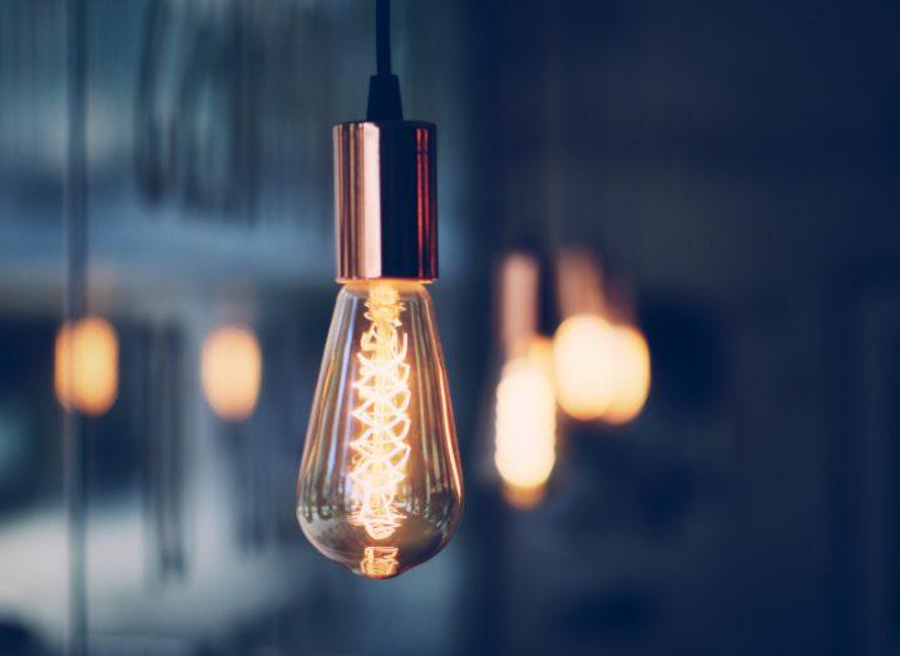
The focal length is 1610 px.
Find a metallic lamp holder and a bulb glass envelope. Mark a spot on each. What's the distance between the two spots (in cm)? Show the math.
Metallic lamp holder: at (386, 201), depth: about 59.2 cm
Bulb glass envelope: at (380, 435), depth: about 61.9 cm
Difference across the image: about 8.8 cm
Depth difference = 61.9 - 59.2 = 2.7 cm
Total distance = sqrt(difference across the image^2 + depth difference^2) = sqrt(8.8^2 + 2.7^2) = 9.2 cm
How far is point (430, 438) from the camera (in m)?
0.627
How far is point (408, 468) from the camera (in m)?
0.621
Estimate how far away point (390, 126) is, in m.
0.592
